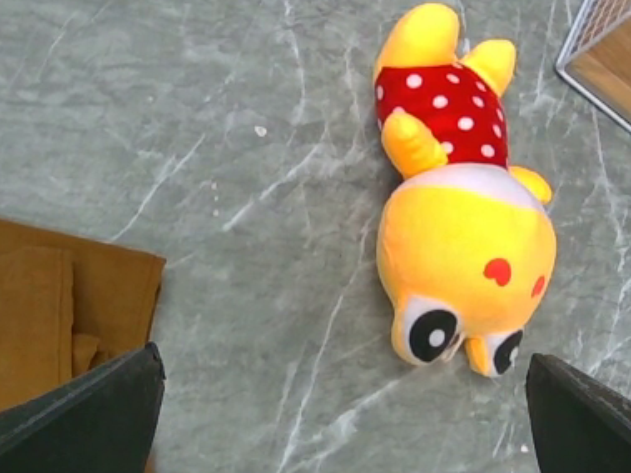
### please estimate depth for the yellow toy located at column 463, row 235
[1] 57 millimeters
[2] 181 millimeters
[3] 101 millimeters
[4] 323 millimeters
4

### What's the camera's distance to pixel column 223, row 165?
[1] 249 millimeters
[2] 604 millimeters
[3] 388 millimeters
3

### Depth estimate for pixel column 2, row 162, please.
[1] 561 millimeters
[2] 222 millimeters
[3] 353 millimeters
3

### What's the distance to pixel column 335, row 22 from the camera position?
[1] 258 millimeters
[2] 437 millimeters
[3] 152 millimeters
2

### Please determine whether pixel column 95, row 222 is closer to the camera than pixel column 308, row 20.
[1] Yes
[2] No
1

